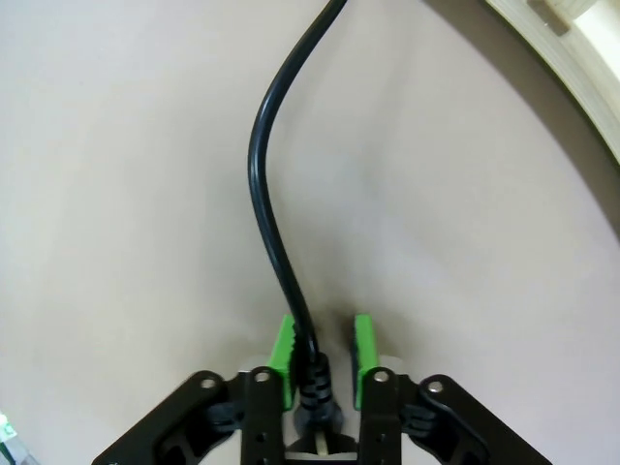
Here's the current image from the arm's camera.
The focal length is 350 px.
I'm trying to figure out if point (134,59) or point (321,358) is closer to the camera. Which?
point (321,358)

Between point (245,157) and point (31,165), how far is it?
5.4 inches

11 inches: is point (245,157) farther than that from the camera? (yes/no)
no

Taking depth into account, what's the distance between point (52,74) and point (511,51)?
10.6 inches

